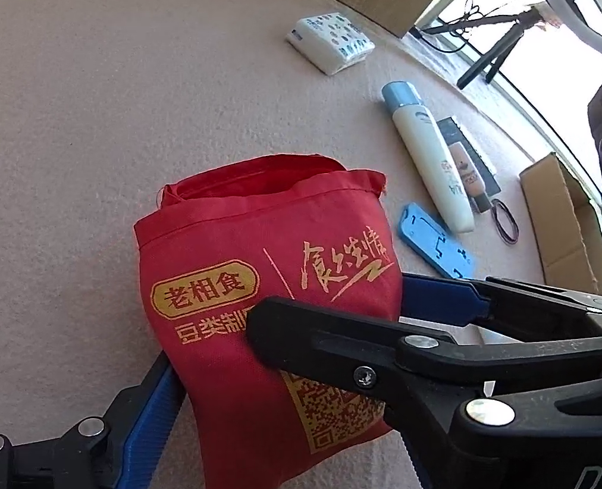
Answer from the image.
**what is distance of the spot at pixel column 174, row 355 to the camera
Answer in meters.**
Close to 0.098 meters.

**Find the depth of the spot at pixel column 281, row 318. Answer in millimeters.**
It's 93 millimeters away.

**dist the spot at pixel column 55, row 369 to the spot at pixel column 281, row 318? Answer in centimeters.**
They're about 9.7 centimeters apart.

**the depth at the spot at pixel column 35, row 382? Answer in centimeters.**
Close to 10.6 centimeters.

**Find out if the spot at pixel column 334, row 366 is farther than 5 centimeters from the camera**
Yes.

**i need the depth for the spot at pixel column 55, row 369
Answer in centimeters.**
11.3 centimeters or so.

